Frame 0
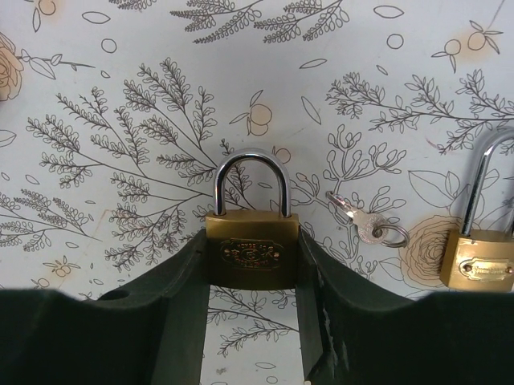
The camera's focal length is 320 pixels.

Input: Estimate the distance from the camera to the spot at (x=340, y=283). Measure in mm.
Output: 84 millimetres
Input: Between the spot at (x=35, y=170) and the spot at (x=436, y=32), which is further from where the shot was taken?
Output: The spot at (x=35, y=170)
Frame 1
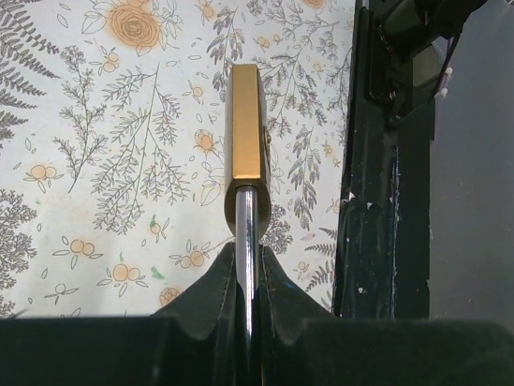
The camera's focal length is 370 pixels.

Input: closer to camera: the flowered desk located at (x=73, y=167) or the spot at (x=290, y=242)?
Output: The flowered desk located at (x=73, y=167)
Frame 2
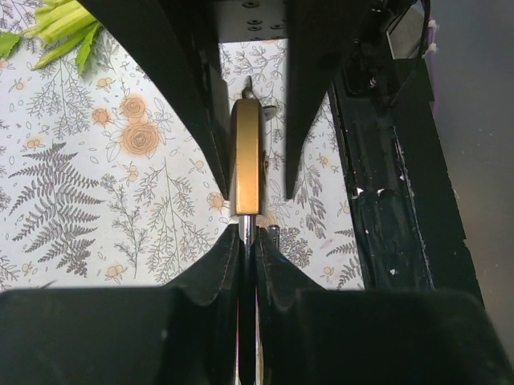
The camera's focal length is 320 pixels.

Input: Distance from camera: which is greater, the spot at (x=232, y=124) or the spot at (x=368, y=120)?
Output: The spot at (x=368, y=120)
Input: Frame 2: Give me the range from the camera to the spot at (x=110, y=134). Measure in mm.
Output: 368 millimetres
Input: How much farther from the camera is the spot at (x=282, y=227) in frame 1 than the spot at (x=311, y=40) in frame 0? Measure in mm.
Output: 219 millimetres
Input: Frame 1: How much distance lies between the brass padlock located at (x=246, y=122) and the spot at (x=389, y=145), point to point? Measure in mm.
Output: 360 millimetres
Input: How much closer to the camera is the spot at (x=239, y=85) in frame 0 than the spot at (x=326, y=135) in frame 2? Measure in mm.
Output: 252 millimetres
